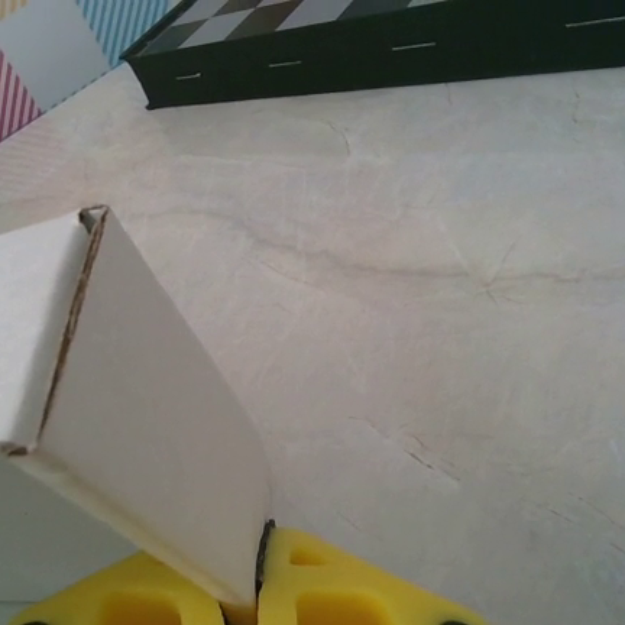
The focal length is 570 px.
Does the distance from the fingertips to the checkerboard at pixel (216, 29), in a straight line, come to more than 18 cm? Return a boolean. true
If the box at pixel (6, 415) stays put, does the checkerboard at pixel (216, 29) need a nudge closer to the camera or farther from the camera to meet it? closer
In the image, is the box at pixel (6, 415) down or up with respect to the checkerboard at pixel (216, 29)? down
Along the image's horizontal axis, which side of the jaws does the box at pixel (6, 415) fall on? left
